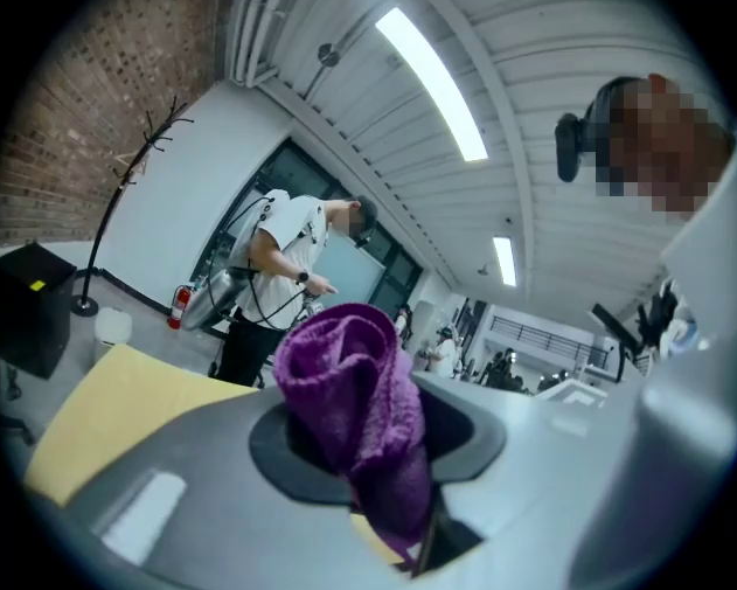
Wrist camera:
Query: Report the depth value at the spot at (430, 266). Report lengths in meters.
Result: About 3.548 m.
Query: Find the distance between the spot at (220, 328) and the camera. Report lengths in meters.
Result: I'd say 1.691 m.
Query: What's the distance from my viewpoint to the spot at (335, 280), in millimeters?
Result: It's about 2810 mm away.
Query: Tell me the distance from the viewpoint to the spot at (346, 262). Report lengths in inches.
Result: Its depth is about 112.0 in.
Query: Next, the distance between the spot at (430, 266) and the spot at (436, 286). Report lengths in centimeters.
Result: ~56.7 cm
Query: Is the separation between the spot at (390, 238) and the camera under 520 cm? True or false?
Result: True.
